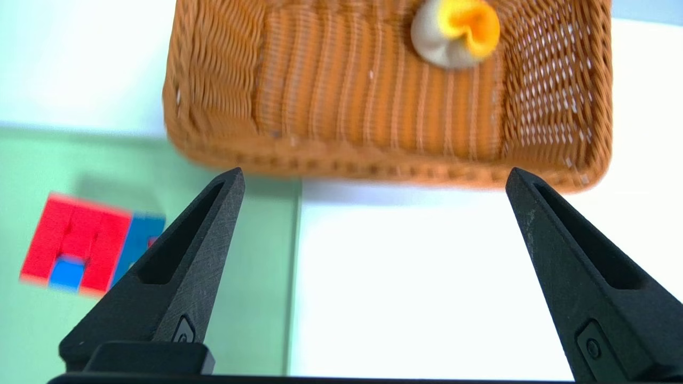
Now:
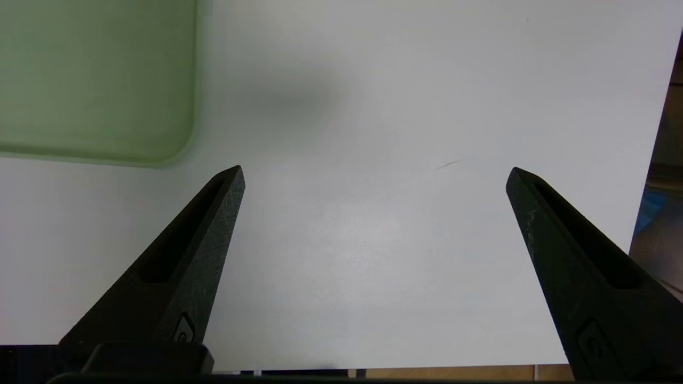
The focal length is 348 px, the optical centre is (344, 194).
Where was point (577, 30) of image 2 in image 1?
hidden
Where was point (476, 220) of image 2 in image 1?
out of view
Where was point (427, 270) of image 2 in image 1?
out of view
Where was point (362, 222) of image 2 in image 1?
out of view
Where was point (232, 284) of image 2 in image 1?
out of view
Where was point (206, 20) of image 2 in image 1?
[292, 344]
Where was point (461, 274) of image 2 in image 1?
out of view
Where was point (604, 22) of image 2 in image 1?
hidden
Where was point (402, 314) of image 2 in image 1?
out of view
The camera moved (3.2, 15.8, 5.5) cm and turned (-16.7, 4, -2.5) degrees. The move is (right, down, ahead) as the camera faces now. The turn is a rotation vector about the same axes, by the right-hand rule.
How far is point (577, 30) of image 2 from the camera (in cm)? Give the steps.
Same point in image 1: hidden, so can't triangulate
Depth ≈ 28.9 cm
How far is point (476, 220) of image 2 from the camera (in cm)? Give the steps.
Same point in image 1: out of view, so can't triangulate
Depth ≈ 30.1 cm
